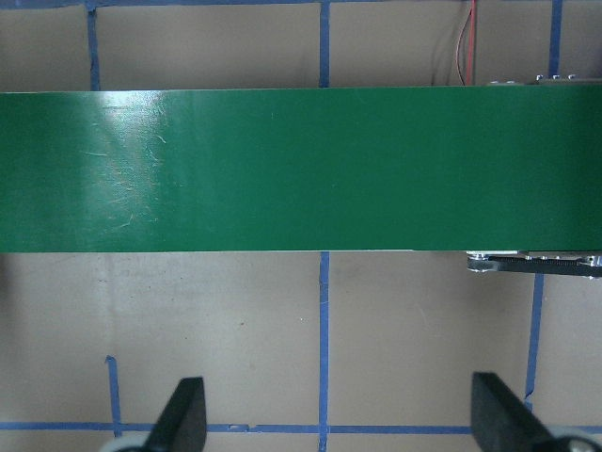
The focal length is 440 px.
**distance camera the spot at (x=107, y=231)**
0.411m.

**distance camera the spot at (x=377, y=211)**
0.401m.

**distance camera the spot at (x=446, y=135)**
0.389m.

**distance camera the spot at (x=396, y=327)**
0.494m.

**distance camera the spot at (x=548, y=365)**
0.498m.

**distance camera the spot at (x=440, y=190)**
0.397m.

